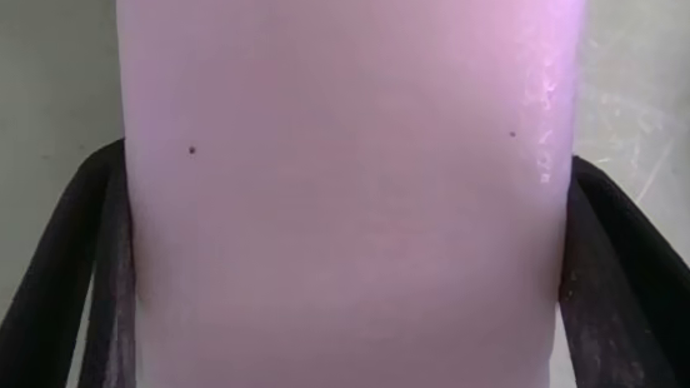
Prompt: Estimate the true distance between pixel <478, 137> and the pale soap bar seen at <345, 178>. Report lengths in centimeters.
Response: Roughly 1.9 cm in a straight line.

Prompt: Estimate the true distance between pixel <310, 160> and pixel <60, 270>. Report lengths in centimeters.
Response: Roughly 3.6 cm in a straight line.

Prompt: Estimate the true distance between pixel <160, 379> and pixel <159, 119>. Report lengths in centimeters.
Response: Roughly 4.0 cm in a straight line.

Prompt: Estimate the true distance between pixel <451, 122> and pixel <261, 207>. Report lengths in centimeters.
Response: Roughly 2.9 cm in a straight line.

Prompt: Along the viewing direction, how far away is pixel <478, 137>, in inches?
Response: Close to 4.5 in.

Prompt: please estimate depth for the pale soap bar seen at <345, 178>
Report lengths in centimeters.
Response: 11.2 cm, roughly.

